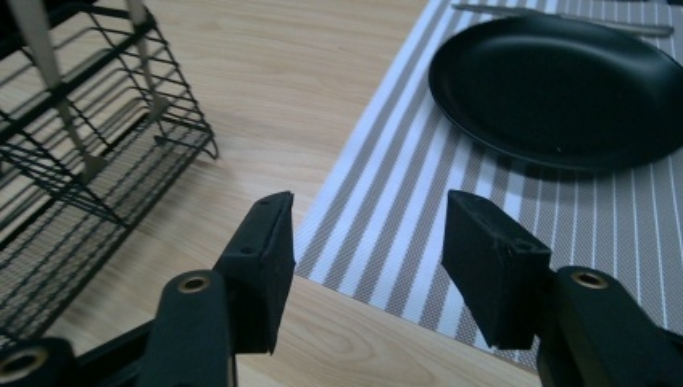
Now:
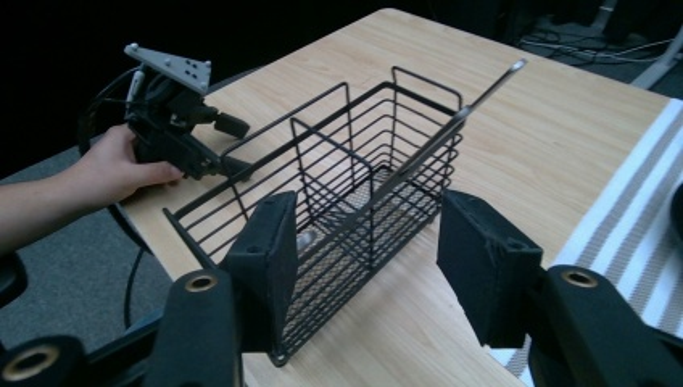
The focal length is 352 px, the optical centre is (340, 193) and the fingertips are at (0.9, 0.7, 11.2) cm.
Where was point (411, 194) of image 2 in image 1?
[170, 130]
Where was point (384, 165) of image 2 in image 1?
[145, 113]
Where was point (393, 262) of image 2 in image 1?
[165, 205]
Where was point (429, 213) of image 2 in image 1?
[196, 146]
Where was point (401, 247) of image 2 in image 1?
[172, 189]
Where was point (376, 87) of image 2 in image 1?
[66, 14]
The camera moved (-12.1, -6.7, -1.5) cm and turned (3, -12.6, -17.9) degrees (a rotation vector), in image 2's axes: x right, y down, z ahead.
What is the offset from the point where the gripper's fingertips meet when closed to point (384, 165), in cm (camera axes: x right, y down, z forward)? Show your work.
Same point in image 1: (145, 113)
Lens distortion: small
With the camera's turn undone = (145, 113) rotated by (-3, 12.6, 17.9) degrees = (264, 98)
Disparity in x = 264 − 384 = -120 px
Pixels from centre = 264 − 340 = -76 px
Depth = (focal length × move right − pixels from centre × move ahead) / disparity = (352 × (-12.1) − (-76) × (-1.5)) / (-120) = (-4259.2 − 114) / (-120) = -4373.2 / (-120) = 36.4 cm
Right of the camera = (x − centre x) × depth / focal length = (384 − 340) × 36.4 / 352 = 4.5 cm
Down from the camera = (y − centre y) × depth / focal length = (165 − 193) × 36.4 / 352 = -2.9 cm
From the fingertips = (right, down, depth) − fingertips = (4.5, -2.9, 36.4) − (0.9, 0.7, 11.2) = (3.6, -3.6, 25.2) cm
Between the fingers? no
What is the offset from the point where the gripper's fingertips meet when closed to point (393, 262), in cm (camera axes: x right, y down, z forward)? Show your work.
Same point in image 1: (165, 205)
Lens distortion: small
With the camera's turn undone = (165, 205) rotated by (-3, 12.6, 17.9) degrees = (254, 183)
Disparity in x = 254 − 393 = -139 px
Pixels from centre = 254 − 340 = -86 px
Depth = (focal length × move right − pixels from centre × move ahead) / disparity = (352 × (-12.1) − (-86) × (-1.5)) / (-139) = (-4259.2 − 129) / (-139) = -4388.2 / (-139) = 31.6 cm
Right of the camera = (x − centre x) × depth / focal length = (393 − 340) × 31.6 / 352 = 4.8 cm
Down from the camera = (y − centre y) × depth / focal length = (262 − 193) × 31.6 / 352 = 6.2 cm
From the fingertips = (right, down, depth) − fingertips = (4.8, 6.2, 31.6) − (0.9, 0.7, 11.2) = (3.9, 5.5, 20.4) cm
Between the fingers? no
